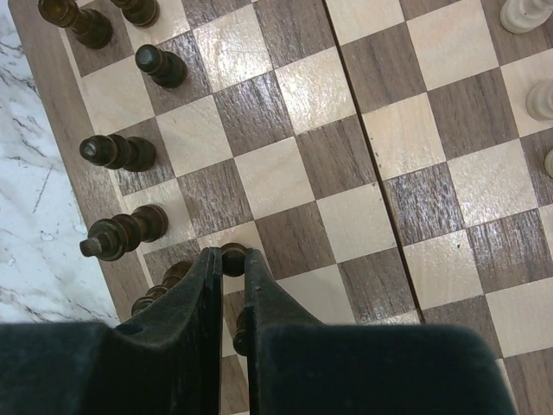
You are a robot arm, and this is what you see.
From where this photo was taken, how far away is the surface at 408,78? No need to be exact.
163 mm
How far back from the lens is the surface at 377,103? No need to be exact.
165 mm
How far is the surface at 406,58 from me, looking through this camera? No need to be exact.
163 mm
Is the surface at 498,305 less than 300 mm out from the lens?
yep
